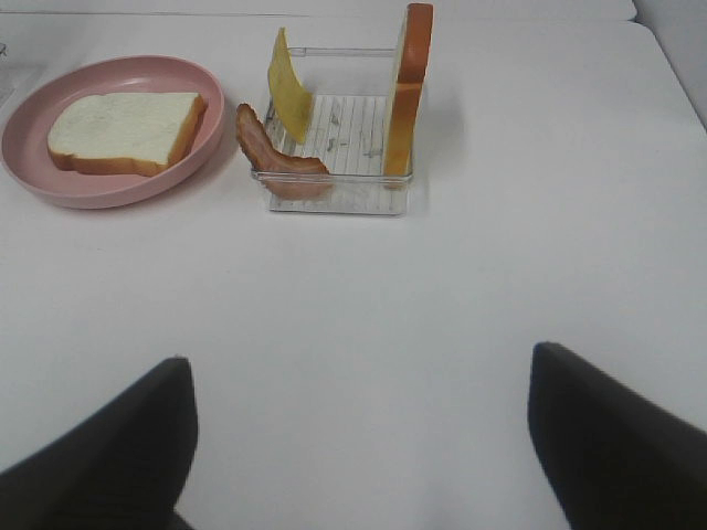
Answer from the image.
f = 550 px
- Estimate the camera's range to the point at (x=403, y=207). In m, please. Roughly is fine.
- approximately 0.47 m
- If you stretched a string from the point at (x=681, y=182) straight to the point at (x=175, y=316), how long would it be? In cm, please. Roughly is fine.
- approximately 44 cm
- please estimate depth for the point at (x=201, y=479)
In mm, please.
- approximately 339 mm
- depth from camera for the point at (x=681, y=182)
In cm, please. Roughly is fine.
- approximately 49 cm
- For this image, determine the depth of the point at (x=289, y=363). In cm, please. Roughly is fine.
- approximately 39 cm
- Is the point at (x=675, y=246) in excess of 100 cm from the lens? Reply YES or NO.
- NO
